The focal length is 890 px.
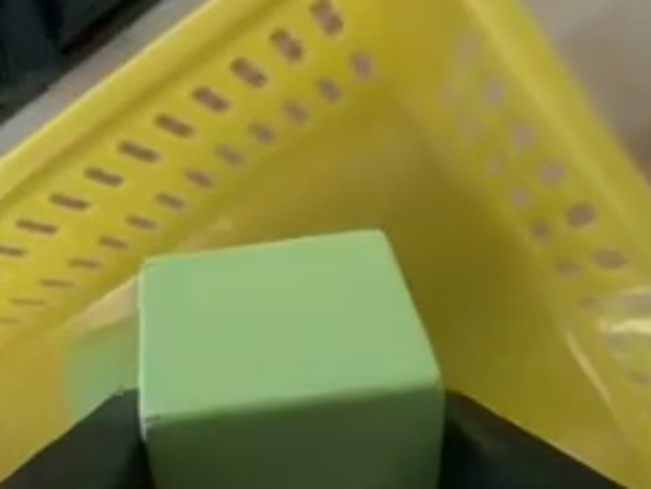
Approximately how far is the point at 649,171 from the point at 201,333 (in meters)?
0.100

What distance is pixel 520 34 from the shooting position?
11.4cm

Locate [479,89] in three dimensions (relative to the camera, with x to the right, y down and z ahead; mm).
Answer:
(22, -22, 132)

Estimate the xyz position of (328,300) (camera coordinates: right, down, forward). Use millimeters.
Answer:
(0, 6, 102)

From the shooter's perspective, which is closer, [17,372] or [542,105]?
[542,105]

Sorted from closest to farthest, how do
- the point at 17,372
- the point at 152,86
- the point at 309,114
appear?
the point at 152,86, the point at 309,114, the point at 17,372

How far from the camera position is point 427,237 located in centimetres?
16.9

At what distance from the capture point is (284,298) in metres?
0.103

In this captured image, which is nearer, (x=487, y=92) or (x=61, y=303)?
(x=487, y=92)

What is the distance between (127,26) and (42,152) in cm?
5.9

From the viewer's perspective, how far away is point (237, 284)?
4.16 inches

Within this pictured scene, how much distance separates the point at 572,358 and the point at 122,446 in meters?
0.102

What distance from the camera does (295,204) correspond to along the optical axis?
17.3cm

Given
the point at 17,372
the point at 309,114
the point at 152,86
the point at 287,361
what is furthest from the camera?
the point at 17,372

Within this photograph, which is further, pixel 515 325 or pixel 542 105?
pixel 515 325

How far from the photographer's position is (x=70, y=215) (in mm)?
144

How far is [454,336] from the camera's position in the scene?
168 millimetres

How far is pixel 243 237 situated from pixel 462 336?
0.046 m

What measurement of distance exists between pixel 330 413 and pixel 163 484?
1.9 centimetres

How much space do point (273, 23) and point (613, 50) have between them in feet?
0.234

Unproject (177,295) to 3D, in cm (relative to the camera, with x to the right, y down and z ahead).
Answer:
(-1.8, 0.6, 10.4)

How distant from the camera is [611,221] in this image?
114mm

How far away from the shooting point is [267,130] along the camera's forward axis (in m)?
0.158
